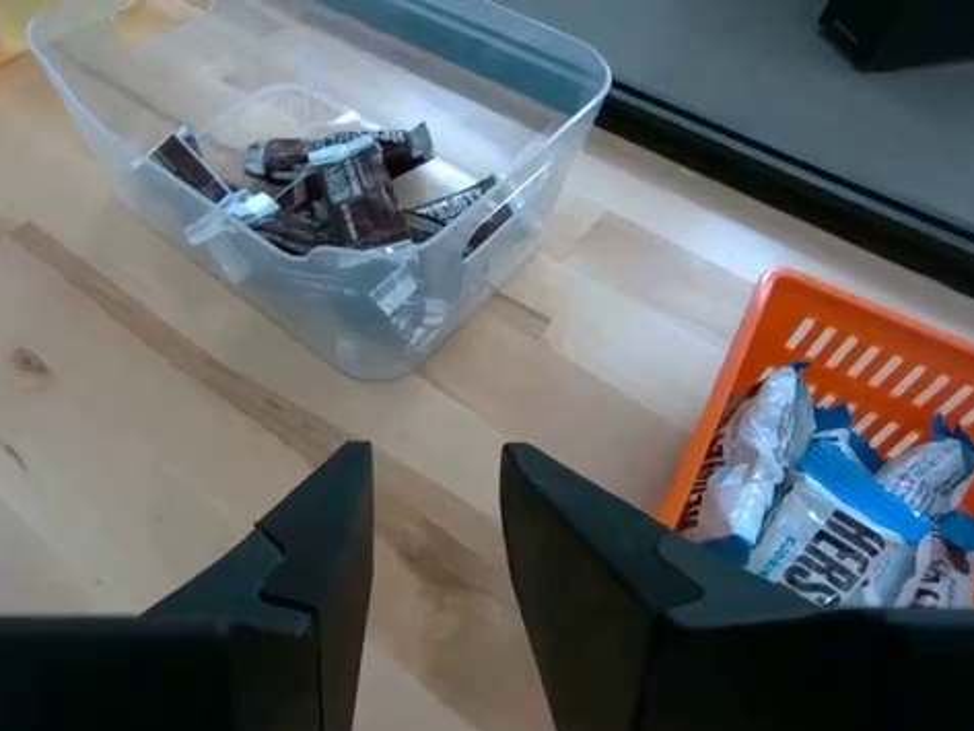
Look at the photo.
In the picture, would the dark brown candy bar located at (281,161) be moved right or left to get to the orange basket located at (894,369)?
right
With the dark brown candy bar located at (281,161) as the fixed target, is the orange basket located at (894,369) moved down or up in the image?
up
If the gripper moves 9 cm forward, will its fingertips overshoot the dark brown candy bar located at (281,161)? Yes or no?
no
